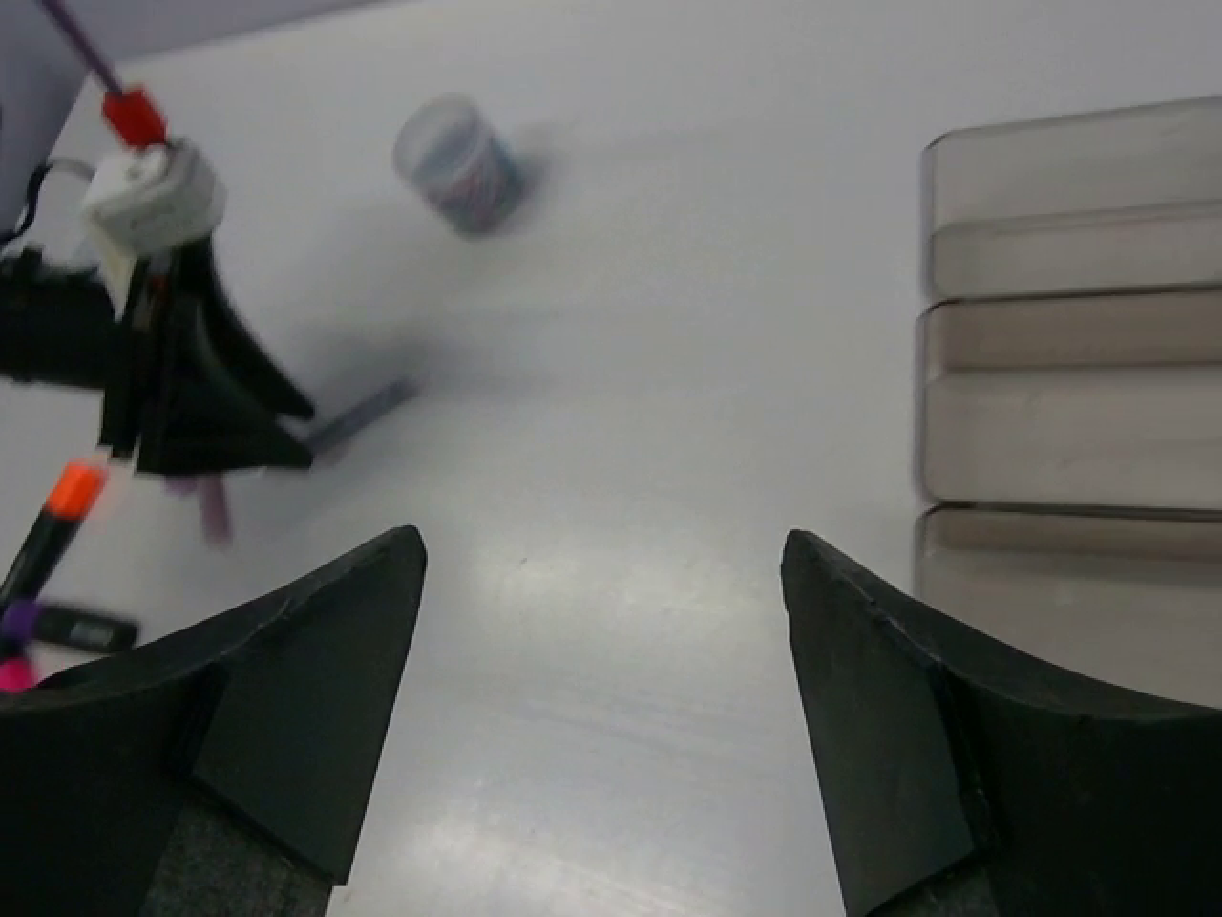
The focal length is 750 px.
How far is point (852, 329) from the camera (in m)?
0.35
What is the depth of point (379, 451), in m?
0.43
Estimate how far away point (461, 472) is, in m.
0.40
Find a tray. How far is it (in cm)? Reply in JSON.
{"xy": [1070, 383], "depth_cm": 30.0}
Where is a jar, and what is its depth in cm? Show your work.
Location: (459, 163)
Endpoints: (422, 199), (496, 136)
Apparent span = √((496 - 422)² + (199 - 136)²) = 97 px
Actual span ≈ 5.7 cm
Distance = focal length · actual span / apparent span = 750 · 5.7 / 97 = 44.1 cm
